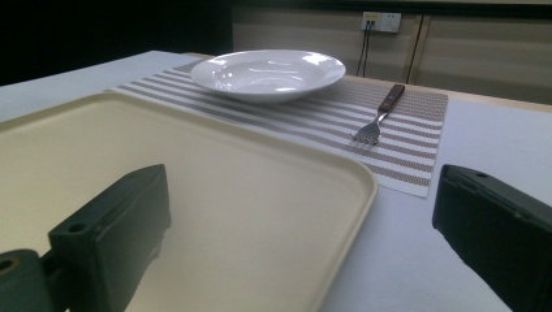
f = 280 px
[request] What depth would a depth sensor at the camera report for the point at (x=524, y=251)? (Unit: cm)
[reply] 6
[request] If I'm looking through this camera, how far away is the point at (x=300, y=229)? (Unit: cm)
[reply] 18
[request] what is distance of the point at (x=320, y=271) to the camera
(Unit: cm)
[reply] 15
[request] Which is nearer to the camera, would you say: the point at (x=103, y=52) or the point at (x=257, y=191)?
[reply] point at (x=257, y=191)
